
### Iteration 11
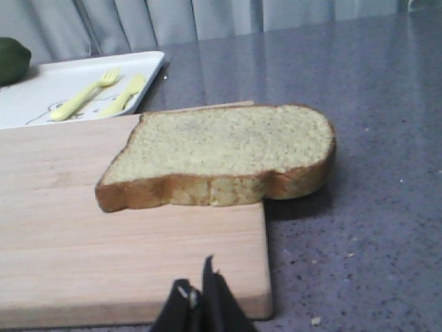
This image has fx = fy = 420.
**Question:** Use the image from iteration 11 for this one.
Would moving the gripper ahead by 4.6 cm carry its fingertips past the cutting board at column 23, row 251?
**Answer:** no


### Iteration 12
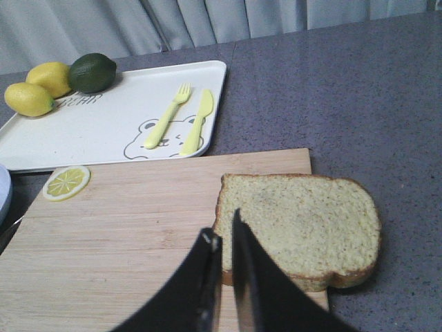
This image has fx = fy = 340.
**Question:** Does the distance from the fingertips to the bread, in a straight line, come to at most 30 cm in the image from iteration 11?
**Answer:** yes

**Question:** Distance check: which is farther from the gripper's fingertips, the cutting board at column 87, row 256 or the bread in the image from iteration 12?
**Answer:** the cutting board

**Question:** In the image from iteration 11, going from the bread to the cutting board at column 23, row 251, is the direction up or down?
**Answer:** down

